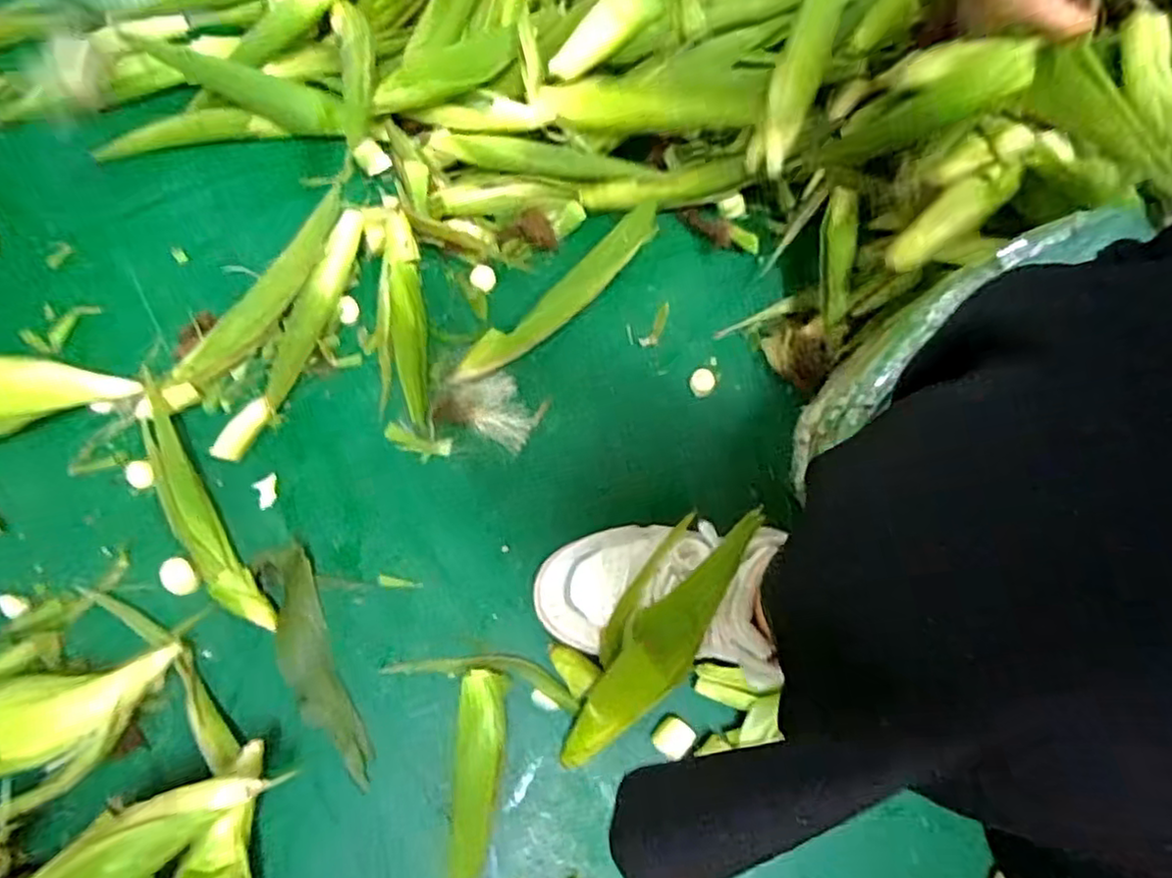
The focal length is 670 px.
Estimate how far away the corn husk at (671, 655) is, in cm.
47.6
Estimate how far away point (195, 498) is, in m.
0.54
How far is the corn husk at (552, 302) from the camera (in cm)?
62.2
